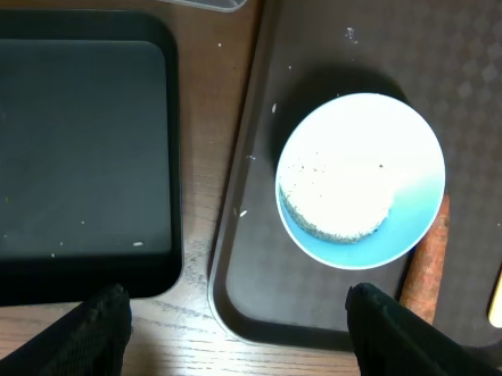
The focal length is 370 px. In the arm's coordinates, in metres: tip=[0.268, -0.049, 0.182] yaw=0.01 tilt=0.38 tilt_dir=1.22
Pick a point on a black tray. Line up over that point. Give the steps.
Black tray: pixel (32, 88)
Going straight down, the gripper lands at: (199, 189)
Error right in the picture: about -0.117 m
Error up in the picture: about 0.074 m
Picture right, in the arm's axes = (cos(yaw), sin(yaw)) = (cos(0.01), sin(0.01)) = (1.000, 0.010)
Picture up, in the arm's axes = (-sin(yaw), cos(yaw)) = (-0.010, 1.000)
Move = error right * picture right + error up * picture up = -0.117 * (1.000, 0.010) + 0.074 * (-0.010, 1.000) = (-0.118, 0.073) m
Target = tip + move = (0.268, -0.049) + (-0.118, 0.073) = (0.150, 0.024) m
Distance to move = sqrt((-0.118)^2 + 0.073^2) = 0.139 m
Lined up before the move (within 0.02 m)? 0.139 >= 0.02, so no
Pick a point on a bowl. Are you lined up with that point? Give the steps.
Bowl: pixel (363, 130)
Going straight down, the gripper lands at: (199, 189)
Error right in the picture: about 0.123 m
Error up in the picture: about 0.047 m
Picture right, in the arm's axes = (cos(yaw), sin(yaw)) = (cos(0.01), sin(0.01)) = (1.000, 0.010)
Picture up, in the arm's axes = (-sin(yaw), cos(yaw)) = (-0.010, 1.000)
Move = error right * picture right + error up * picture up = 0.123 * (1.000, 0.010) + 0.047 * (-0.010, 1.000) = (0.123, 0.048) m
Target = tip + move = (0.268, -0.049) + (0.123, 0.048) = (0.391, -0.001) m
Distance to move = sqrt(0.123^2 + 0.048^2) = 0.132 m
Lined up (within 0.02 m)? 0.132 >= 0.02, so no
